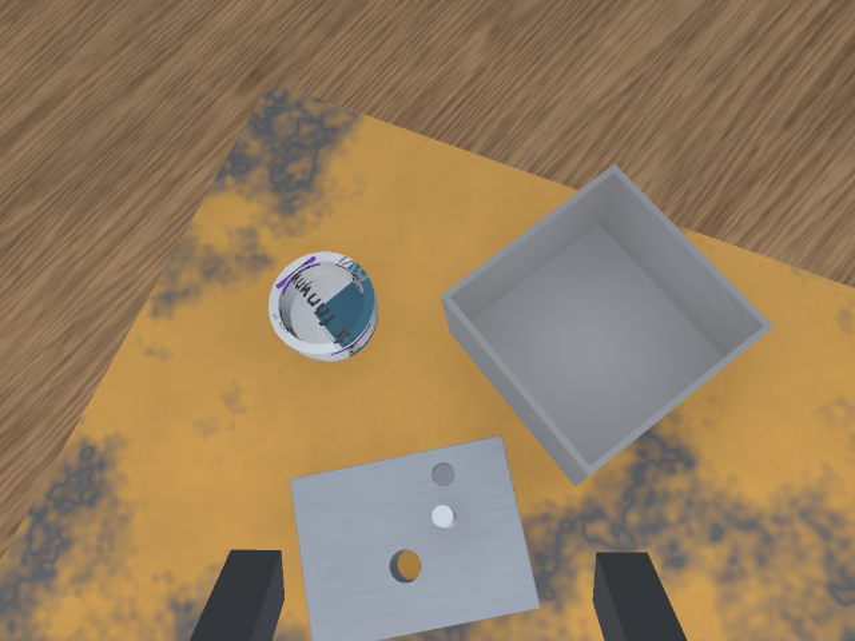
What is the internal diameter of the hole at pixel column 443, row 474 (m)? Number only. 0.010
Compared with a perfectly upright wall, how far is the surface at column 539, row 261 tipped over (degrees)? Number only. 1
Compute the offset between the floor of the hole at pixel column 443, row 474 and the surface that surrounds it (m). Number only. 0.005
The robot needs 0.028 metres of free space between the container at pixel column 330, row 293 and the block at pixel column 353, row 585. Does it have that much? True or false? true
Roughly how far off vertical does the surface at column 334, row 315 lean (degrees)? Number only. 90
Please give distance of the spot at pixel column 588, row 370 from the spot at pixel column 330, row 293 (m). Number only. 0.134
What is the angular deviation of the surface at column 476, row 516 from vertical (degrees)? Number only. 90
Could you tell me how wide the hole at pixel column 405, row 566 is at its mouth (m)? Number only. 0.014
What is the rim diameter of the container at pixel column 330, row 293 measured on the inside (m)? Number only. 0.042
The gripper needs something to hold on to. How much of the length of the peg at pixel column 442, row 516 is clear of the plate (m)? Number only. 0.029
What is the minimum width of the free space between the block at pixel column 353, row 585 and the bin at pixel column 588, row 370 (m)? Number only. 0.014
